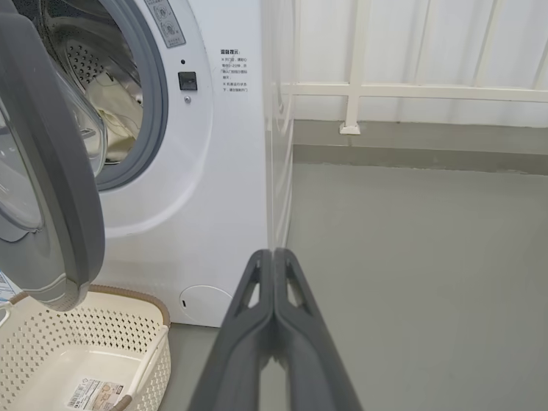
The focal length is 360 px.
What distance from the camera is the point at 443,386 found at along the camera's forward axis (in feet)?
1.84

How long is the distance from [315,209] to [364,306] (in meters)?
0.36

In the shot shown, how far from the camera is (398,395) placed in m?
0.55

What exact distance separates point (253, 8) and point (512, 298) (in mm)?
714

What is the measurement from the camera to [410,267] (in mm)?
794

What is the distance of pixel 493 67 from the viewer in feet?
3.69

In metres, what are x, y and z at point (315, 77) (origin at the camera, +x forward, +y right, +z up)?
(1.190, 0.135, 0.423)

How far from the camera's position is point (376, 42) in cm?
112.5

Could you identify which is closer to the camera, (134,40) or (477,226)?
(134,40)

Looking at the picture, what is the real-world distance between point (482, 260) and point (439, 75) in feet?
2.10

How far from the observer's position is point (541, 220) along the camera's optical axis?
95.0cm

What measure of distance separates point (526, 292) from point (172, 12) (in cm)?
80.4

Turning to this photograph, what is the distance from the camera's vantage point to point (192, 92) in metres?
0.42

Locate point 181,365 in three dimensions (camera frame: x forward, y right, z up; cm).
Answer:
(58.6, -15.2, -26.2)

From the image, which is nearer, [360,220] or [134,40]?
[134,40]

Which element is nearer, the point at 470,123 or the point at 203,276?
the point at 203,276

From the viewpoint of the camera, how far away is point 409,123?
1.34 m
